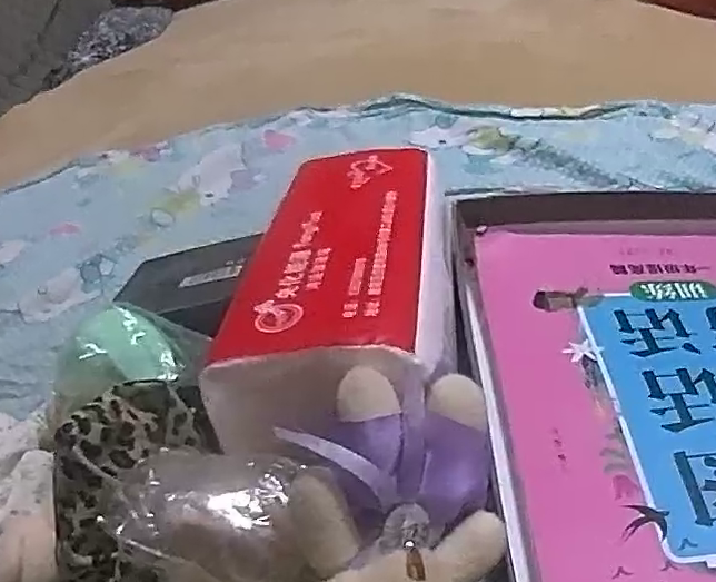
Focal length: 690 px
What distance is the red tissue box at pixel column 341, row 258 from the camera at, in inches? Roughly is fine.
10in
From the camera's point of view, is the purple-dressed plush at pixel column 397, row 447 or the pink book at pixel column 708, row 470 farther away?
The pink book
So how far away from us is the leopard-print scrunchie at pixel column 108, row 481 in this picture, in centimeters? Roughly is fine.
20cm
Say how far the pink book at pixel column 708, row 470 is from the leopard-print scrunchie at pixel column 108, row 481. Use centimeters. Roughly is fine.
22cm
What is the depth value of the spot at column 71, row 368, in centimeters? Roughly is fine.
26cm
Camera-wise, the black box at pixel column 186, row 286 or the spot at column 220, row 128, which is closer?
The black box at pixel column 186, row 286
